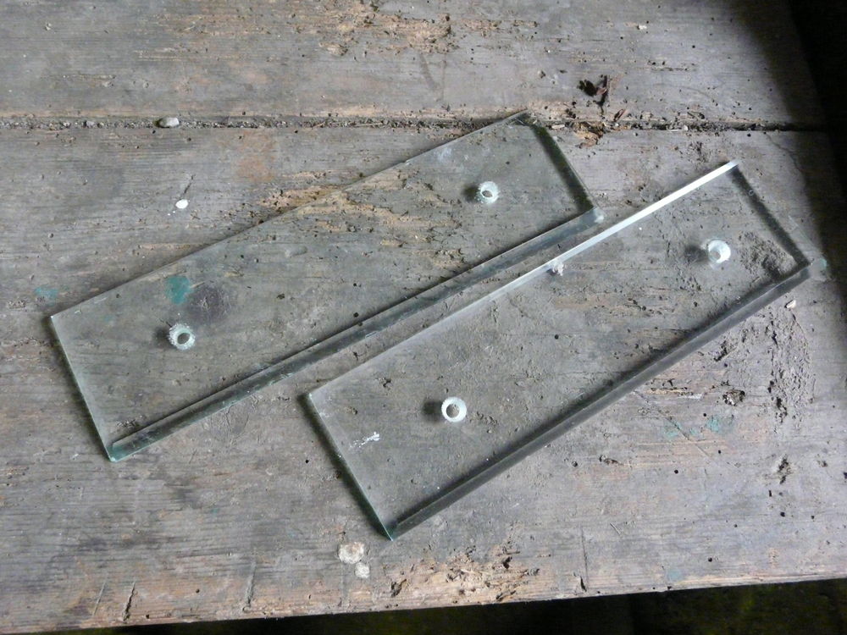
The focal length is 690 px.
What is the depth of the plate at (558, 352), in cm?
38.0
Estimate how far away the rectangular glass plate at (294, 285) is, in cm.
38.4
